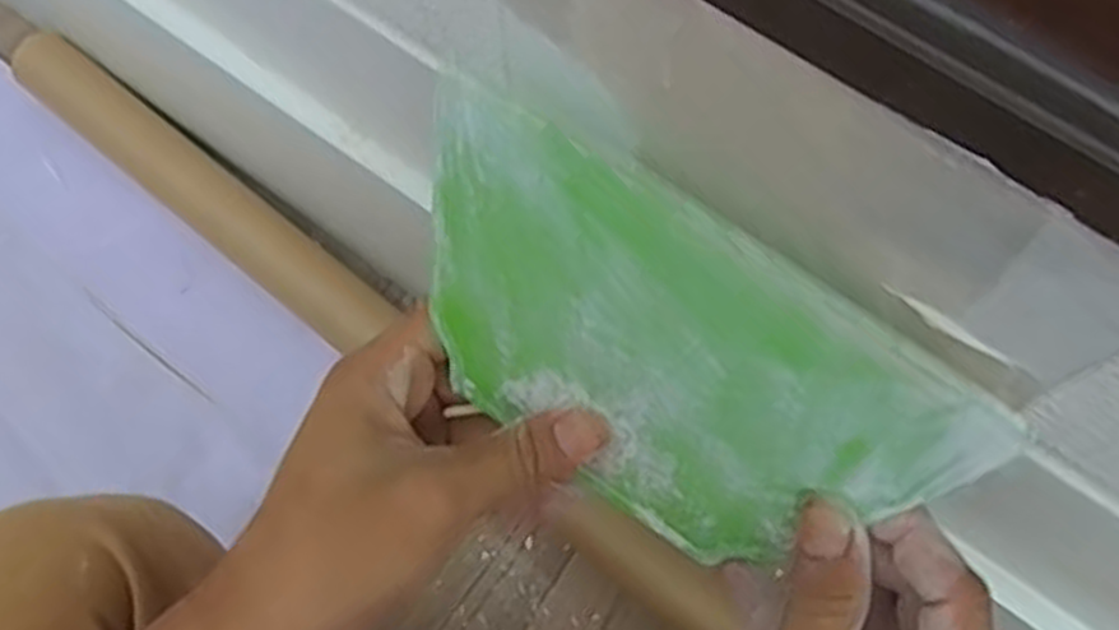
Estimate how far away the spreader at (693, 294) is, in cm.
28.8
